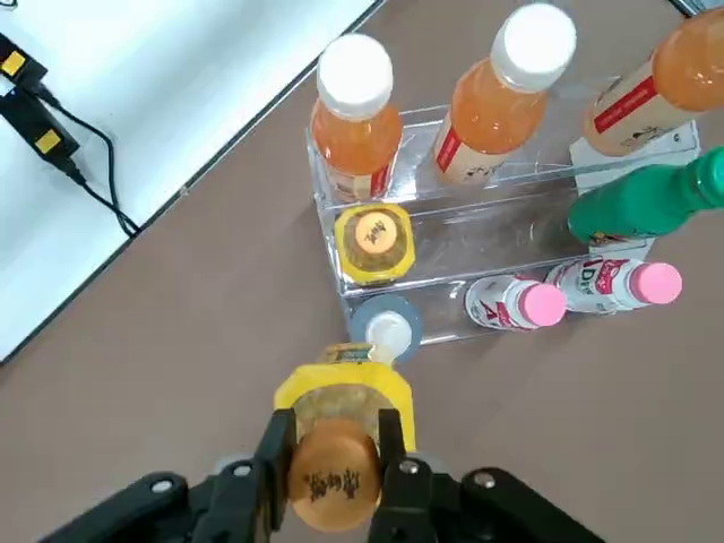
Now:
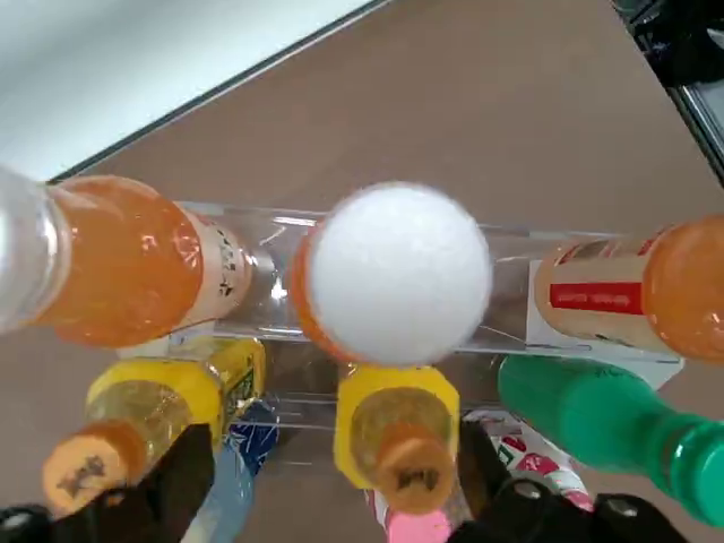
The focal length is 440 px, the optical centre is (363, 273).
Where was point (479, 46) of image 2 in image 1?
out of view
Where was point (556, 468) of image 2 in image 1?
[626, 261]
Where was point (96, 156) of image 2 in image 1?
[224, 144]
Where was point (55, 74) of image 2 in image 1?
[182, 92]
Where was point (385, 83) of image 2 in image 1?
[424, 36]
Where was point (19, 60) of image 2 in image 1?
[156, 90]
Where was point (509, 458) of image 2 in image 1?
[591, 272]
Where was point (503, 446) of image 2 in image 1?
[585, 268]
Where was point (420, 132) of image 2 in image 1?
[460, 67]
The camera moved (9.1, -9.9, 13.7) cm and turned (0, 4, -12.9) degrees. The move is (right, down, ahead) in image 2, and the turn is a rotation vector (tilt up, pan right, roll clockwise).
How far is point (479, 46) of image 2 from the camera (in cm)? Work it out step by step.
Match in image 1: out of view, so can't triangulate
Depth ≈ 48.1 cm
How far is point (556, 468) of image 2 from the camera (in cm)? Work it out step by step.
Match in image 1: (626, 261)
Lens distortion: small
With the camera's turn undone = (626, 261) rotated by (0, -4, 12.9) degrees = (582, 315)
Parallax in y = 315 - 468 = -153 px
Pixels from centre = 315 - 273 = 42 px
Depth = (focal length * move down - pixels from centre * move ahead) / parallax = (440 * (-9.9) - 42 * 13.7) / (-153) = (-4356 - 575.4) / (-153) = -4931.4 / (-153) = 32.2 cm
